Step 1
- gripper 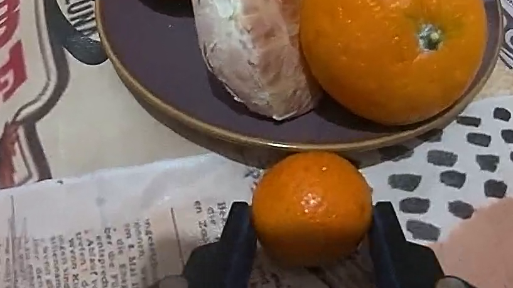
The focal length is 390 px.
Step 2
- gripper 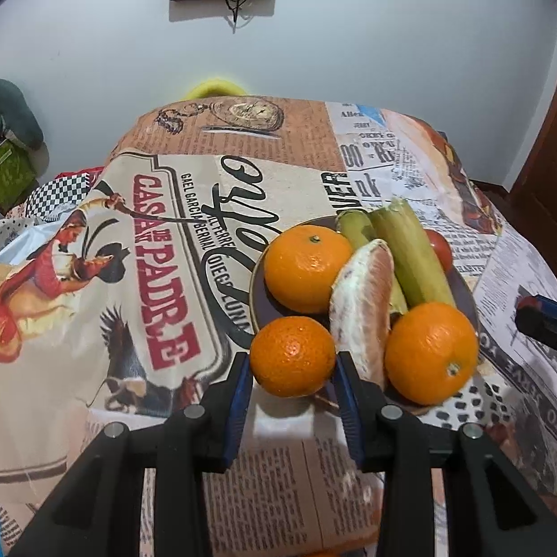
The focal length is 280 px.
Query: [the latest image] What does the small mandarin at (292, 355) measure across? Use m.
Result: 0.036 m
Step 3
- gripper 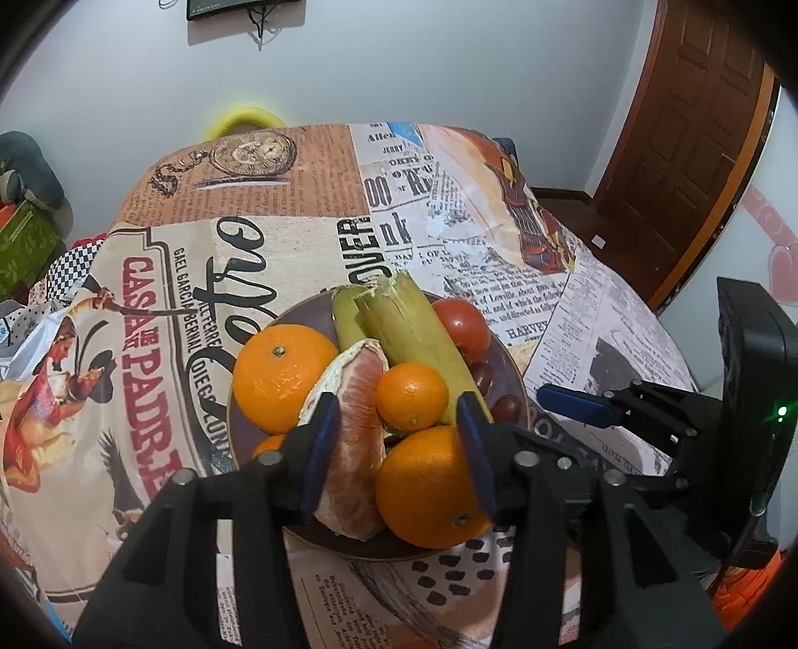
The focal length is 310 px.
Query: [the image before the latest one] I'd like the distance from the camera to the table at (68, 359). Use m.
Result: 0.151 m
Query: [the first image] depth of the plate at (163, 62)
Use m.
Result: 0.141 m
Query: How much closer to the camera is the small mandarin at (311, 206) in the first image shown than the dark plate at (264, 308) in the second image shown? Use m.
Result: 0.094 m
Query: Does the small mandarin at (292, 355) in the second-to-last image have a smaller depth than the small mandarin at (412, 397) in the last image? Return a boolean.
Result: true
